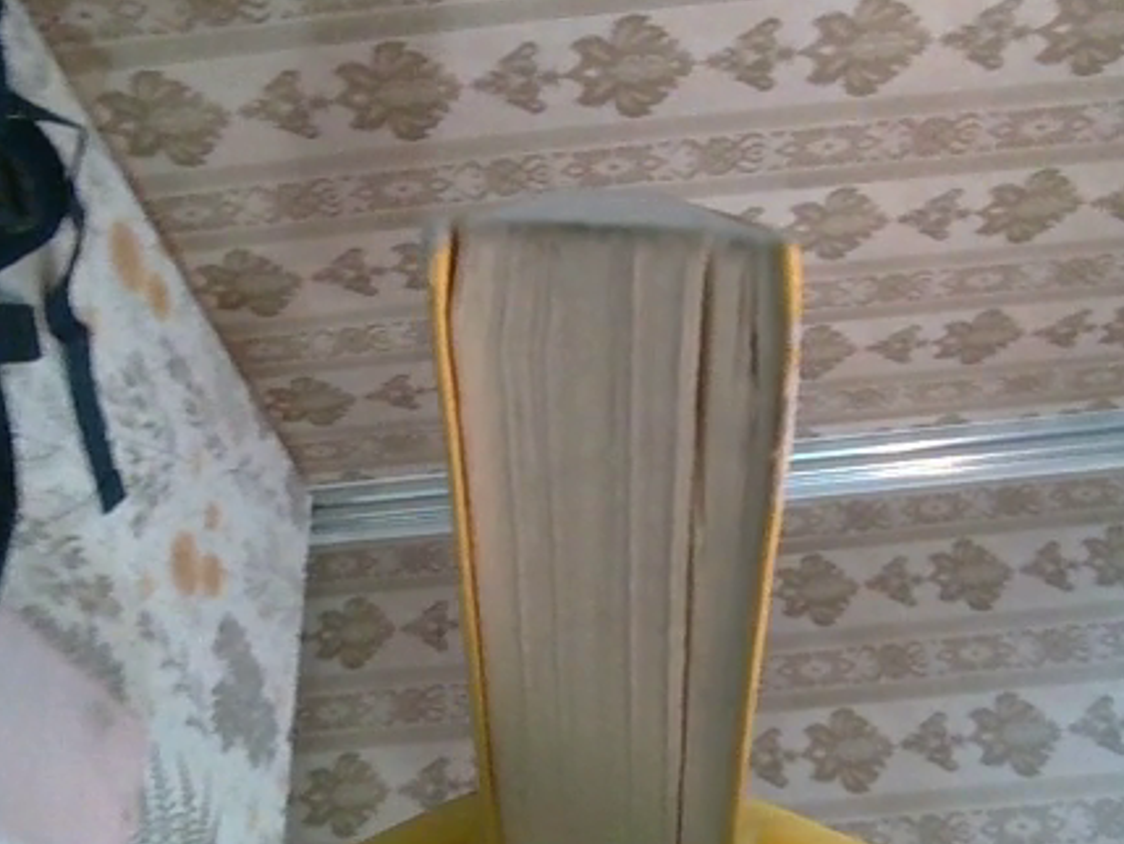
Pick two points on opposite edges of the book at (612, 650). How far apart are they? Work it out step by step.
Real size ~ 1.7 cm
Edge pixels: (470, 650), (761, 650)
Size in pixels = 761 - 470 = 291 px
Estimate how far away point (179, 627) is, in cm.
59.7
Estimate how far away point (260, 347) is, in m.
0.766
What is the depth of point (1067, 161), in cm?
66.7
